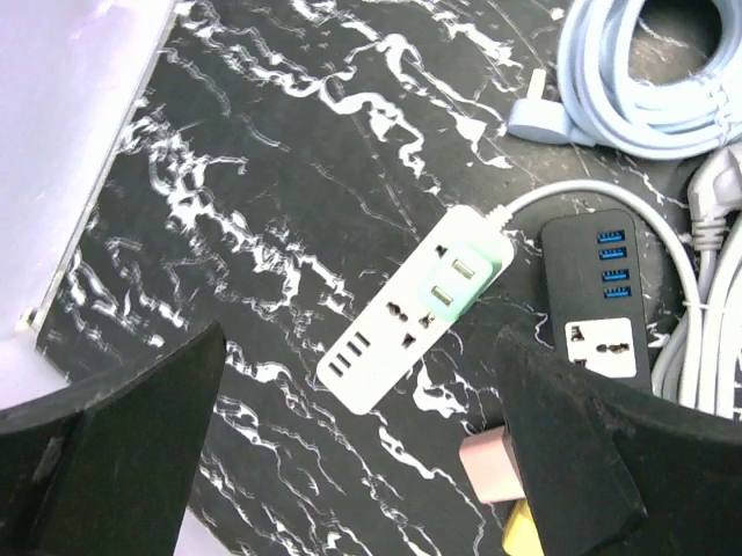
In a horizontally flipped copy of this photo, which side of the black power strip at (591, 255) would the white power strip at (395, 329) be on: left or right?
Right

If this photo were flipped left to right, which half would the plug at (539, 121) appear in, left or right?
Left

If the wrist camera were rolled a half turn about its viewing axis before the shot, which side of the plug would the white power strip at (395, 329) appear on, right or left?
Right

Should a centred tool travel towards or away from the left side of the frame to grab the black power strip at (591, 255)?
Away from

